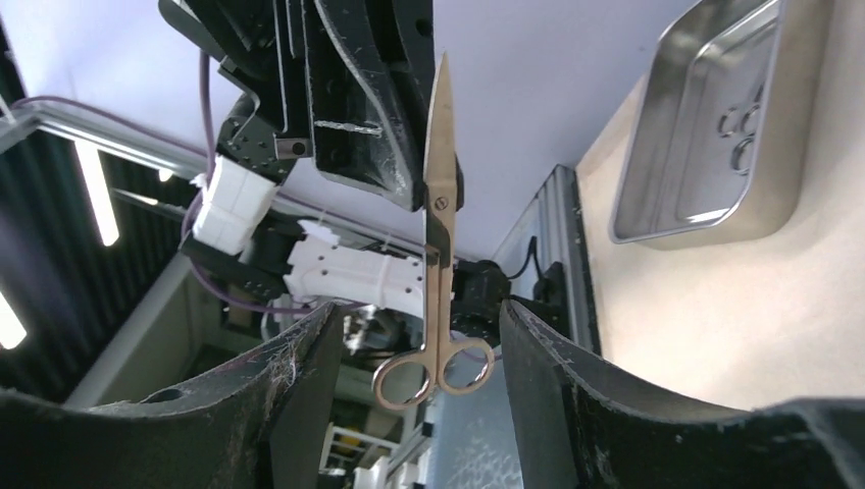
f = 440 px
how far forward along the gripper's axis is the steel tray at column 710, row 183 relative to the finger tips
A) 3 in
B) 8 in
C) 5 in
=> B)
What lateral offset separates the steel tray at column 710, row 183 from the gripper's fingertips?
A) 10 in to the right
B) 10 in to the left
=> A)
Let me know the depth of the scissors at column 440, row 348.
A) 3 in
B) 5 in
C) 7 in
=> C)
